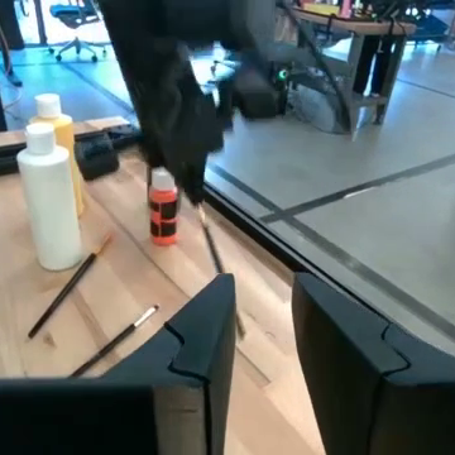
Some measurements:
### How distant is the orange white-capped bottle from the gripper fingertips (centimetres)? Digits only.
39.9

